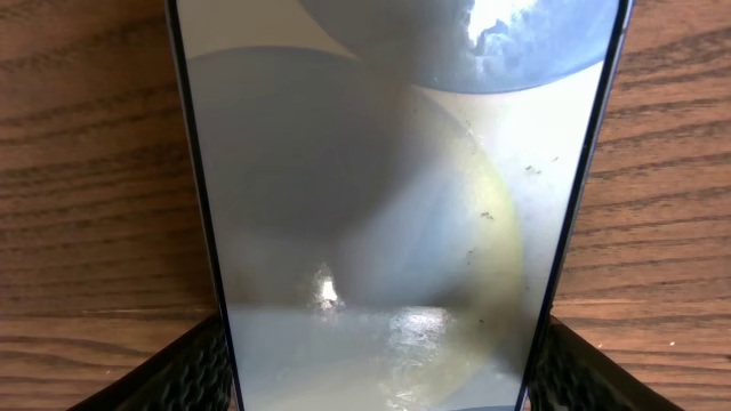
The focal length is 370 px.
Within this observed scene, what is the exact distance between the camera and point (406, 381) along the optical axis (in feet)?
0.292

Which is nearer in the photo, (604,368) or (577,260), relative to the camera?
(604,368)

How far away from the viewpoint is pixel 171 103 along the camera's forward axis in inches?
2.90

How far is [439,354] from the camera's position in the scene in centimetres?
8.5

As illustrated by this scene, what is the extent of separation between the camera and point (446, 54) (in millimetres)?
60

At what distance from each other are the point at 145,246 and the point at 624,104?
108 millimetres

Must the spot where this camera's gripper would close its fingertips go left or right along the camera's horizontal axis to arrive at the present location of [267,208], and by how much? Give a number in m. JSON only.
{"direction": "left", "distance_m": 0.018}

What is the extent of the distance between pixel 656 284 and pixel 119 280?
13.2cm

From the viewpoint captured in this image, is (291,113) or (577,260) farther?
(577,260)

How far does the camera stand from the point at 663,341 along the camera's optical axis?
9.7 centimetres

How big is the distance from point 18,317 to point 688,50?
16.4 cm

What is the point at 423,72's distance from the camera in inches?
2.43

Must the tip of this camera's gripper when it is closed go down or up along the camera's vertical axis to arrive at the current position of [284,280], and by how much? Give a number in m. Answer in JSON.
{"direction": "up", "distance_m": 0.018}

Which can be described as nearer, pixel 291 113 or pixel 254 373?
pixel 291 113

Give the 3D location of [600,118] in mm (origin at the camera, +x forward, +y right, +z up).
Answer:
(66, 42, 16)

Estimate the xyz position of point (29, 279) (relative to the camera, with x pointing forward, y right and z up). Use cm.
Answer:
(9.1, -8.4, -1.8)

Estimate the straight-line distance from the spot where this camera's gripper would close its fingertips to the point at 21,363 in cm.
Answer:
9.6

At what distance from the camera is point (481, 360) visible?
86 mm

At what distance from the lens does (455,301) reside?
0.079 metres

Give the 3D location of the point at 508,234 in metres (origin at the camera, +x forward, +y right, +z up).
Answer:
(0.073, 0.028, -0.006)

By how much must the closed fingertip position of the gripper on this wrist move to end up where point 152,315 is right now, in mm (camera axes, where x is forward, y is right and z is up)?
(0, -54, 5)

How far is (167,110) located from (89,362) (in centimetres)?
7.8

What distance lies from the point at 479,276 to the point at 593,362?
0.025 m

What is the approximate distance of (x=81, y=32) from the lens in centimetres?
6.9

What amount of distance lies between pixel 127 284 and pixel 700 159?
0.134m
